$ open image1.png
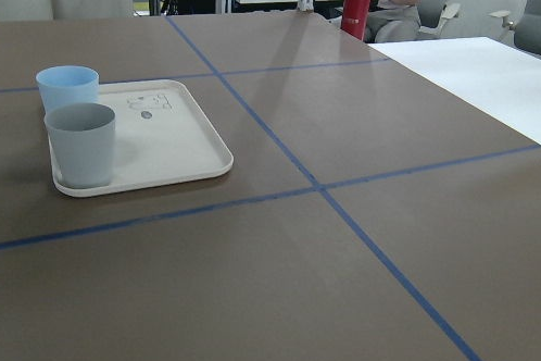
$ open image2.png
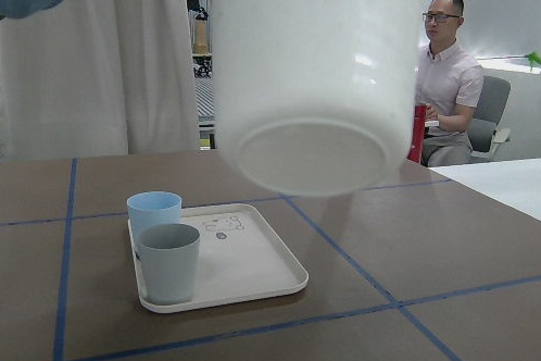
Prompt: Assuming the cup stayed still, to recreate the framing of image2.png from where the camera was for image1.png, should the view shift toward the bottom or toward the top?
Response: toward the top

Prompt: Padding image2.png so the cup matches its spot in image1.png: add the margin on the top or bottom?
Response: bottom

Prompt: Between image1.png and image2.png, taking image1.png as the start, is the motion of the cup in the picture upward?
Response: no

